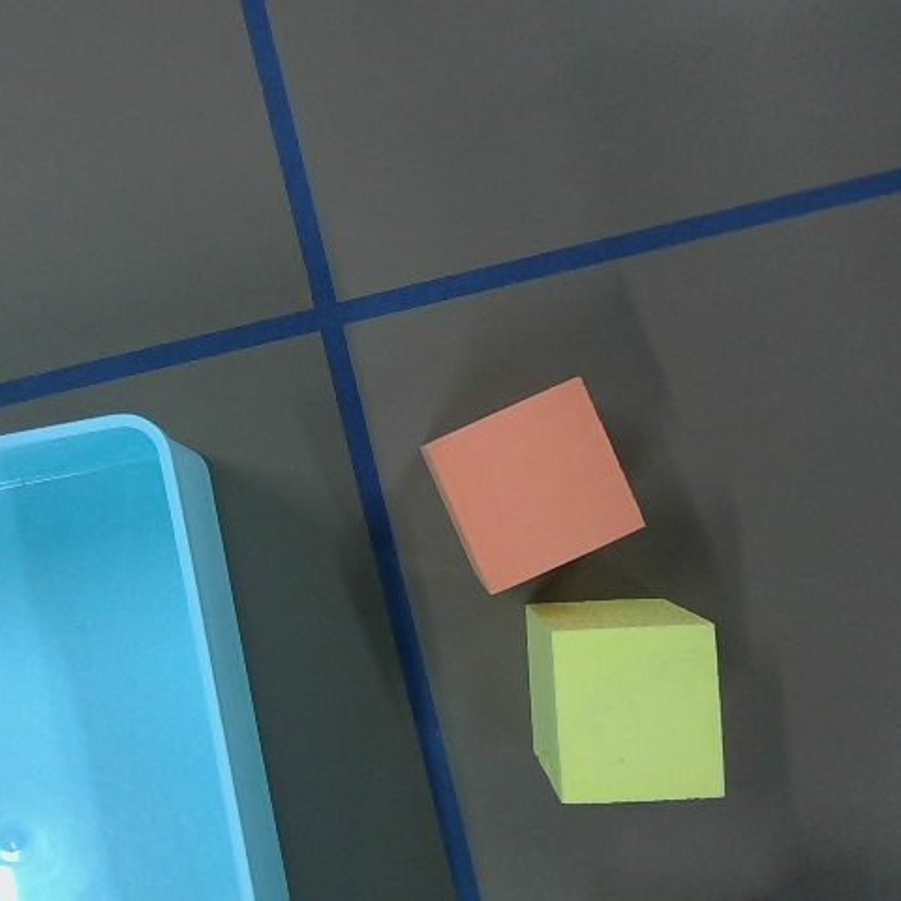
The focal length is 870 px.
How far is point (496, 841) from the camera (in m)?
0.38
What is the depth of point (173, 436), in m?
0.38
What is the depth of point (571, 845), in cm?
38.2
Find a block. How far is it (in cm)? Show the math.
Position in the image: (626, 671)
Endpoints: (619, 601), (630, 800)
Apparent span = sqrt((630 - 619)^2 + (800 - 601)^2) = 199 px
Real span ≈ 7.6 cm
Distance from the camera = focal length * real span / apparent span = 870 * 7.6 / 199 = 33.2 cm
